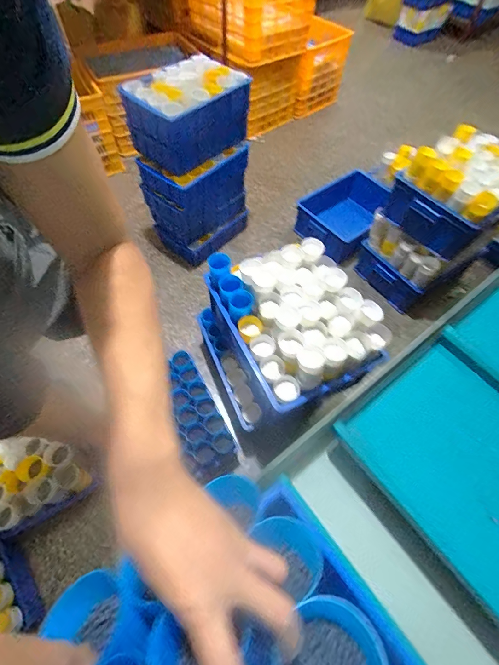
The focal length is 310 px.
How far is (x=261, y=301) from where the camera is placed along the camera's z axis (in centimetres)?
80.4

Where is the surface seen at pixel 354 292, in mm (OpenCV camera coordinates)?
(275, -105, 810)

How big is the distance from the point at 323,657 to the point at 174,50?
2.264 meters

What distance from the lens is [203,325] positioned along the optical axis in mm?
1114

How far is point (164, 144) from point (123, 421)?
108.6cm

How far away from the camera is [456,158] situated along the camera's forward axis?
1008 mm

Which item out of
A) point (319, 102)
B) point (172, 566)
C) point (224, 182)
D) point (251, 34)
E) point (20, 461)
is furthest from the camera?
point (319, 102)

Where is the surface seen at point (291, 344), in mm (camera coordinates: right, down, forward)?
(103, 29, 756)

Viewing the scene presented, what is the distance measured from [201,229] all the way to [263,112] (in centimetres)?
103.7

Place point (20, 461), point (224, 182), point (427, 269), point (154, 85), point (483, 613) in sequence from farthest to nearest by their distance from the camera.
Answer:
point (224, 182) > point (427, 269) > point (154, 85) > point (20, 461) > point (483, 613)

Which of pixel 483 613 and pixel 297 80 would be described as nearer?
pixel 483 613

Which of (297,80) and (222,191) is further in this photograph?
(297,80)

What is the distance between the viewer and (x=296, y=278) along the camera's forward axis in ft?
2.720

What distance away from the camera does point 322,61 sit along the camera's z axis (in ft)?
5.973

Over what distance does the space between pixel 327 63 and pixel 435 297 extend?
1.490m

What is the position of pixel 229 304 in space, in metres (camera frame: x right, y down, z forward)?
(-0.053, -0.077, 0.838)

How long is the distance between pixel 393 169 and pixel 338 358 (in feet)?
4.168

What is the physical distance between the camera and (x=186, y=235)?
139.2cm

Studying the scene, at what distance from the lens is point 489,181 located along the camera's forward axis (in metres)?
1.002

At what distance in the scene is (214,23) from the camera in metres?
1.527

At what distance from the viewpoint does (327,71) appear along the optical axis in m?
1.764

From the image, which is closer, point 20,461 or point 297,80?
point 20,461

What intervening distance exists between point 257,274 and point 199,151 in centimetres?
54.2
